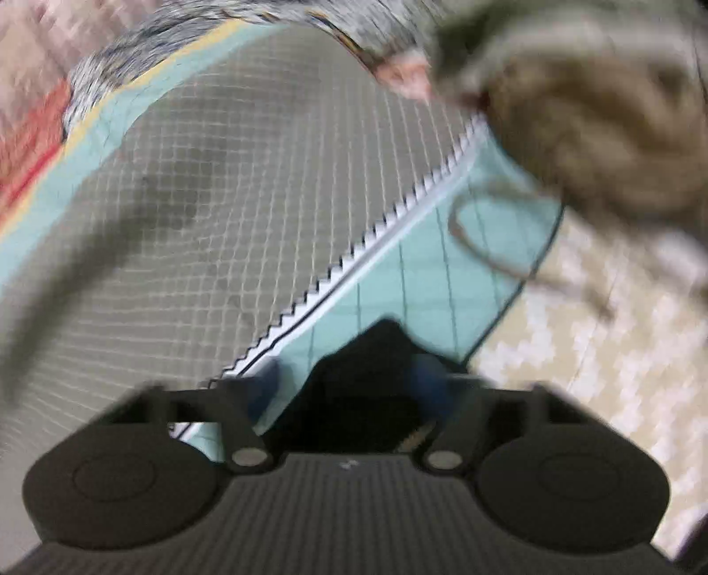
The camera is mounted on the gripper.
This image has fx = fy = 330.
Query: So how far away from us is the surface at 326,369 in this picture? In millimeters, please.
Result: Looks like 138 millimeters.
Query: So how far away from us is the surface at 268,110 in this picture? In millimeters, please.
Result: Looks like 251 millimeters.
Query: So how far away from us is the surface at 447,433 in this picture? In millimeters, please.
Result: Looks like 64 millimeters.
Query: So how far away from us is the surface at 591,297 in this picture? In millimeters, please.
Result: Looks like 131 millimeters.
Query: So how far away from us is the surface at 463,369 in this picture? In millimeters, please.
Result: Looks like 137 millimeters.
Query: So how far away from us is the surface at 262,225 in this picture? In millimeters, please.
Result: Looks like 205 millimeters.
